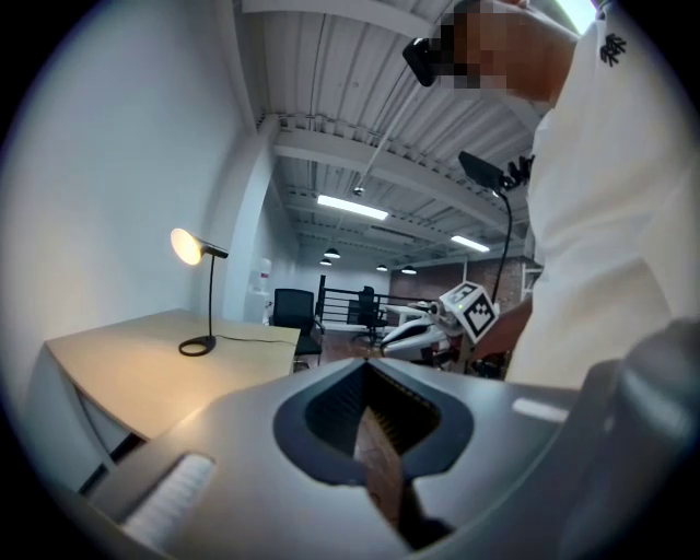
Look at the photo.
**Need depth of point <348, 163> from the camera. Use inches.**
Approximately 66.4 inches.

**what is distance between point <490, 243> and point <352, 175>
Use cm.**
Roughly 393.8 centimetres.

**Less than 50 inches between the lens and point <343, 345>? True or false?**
false

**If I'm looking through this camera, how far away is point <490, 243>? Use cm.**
Somewhere near 361.3 centimetres.

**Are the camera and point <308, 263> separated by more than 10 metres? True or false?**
false

